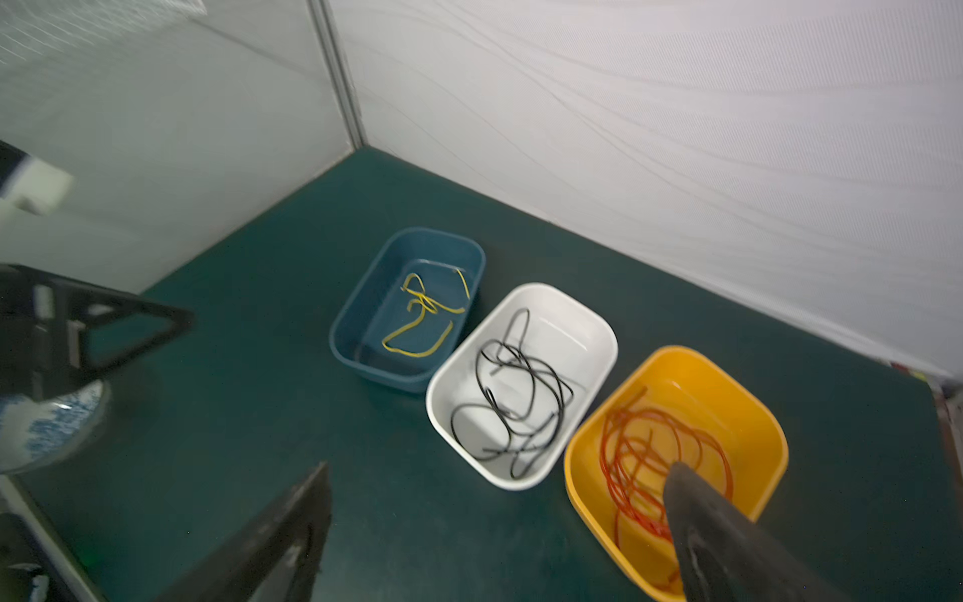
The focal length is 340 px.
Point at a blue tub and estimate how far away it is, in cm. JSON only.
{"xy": [426, 252], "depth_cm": 58.7}
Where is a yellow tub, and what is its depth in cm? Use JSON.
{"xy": [690, 387], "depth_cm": 46.1}
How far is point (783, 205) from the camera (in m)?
0.470
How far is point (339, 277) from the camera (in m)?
0.585
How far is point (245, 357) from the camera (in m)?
0.492
